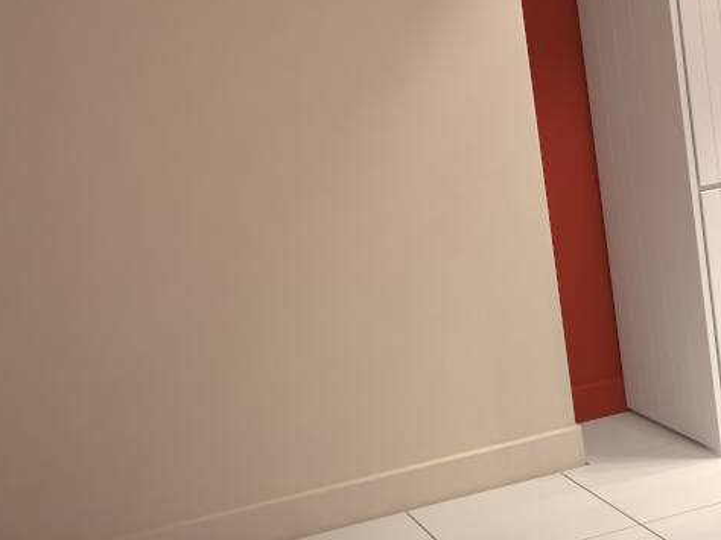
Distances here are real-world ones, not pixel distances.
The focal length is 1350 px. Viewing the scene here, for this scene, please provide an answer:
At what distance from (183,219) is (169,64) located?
520 mm

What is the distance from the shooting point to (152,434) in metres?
4.59

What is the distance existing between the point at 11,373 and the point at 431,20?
186cm

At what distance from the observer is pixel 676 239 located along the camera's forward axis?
491cm

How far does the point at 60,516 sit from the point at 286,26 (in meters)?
1.80

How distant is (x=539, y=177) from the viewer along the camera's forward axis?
192 inches

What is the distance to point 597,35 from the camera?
517 cm

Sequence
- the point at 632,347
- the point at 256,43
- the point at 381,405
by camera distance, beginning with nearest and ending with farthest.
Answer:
the point at 256,43, the point at 381,405, the point at 632,347

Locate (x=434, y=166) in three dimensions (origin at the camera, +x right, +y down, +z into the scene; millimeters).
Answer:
(261, -366, 4756)

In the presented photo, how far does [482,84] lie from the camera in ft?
15.6

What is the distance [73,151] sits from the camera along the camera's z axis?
14.4 feet

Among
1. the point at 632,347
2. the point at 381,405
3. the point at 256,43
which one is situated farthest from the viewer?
the point at 632,347

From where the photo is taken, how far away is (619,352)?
18.2 ft

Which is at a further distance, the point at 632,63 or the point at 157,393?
the point at 632,63

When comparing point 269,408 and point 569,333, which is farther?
point 569,333

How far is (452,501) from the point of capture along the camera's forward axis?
16.0ft

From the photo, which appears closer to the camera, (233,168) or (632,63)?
(233,168)

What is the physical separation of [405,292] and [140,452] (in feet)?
3.49

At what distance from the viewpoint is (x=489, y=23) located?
4.74 meters

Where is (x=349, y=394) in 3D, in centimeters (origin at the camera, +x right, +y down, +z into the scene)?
(-4, 44, 478)

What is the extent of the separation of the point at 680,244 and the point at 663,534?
1095mm

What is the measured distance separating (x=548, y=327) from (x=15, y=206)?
6.40 feet

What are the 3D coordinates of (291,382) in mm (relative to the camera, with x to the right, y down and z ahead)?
(-240, 387, 4708)
